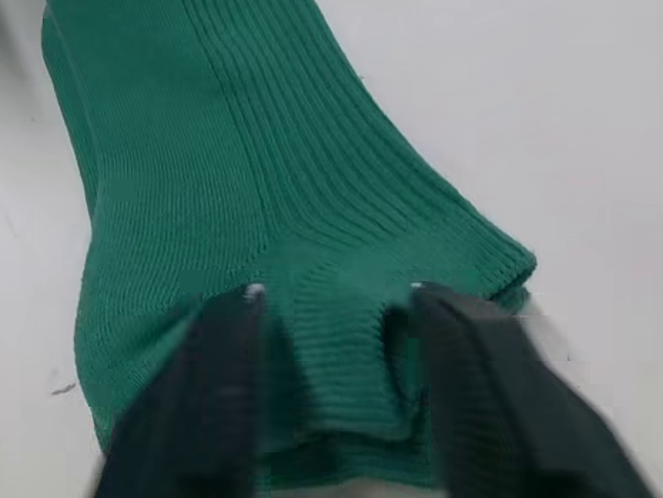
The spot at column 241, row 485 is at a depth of 6.3 cm.
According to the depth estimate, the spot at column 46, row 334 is 13.8 cm from the camera.
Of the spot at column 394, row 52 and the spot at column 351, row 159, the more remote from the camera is the spot at column 394, row 52.
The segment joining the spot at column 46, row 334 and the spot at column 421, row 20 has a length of 15.1 cm.
